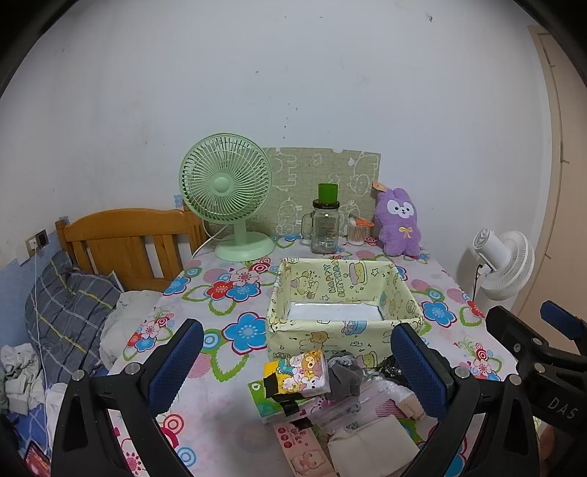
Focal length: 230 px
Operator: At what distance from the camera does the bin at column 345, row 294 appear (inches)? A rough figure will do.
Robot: 16
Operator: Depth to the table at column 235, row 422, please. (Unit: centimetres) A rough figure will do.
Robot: 21
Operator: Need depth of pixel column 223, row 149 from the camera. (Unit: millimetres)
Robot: 425
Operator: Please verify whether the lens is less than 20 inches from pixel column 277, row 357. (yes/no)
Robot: Yes.
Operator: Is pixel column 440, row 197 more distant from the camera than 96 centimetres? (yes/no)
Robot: No.
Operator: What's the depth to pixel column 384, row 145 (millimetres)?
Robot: 616
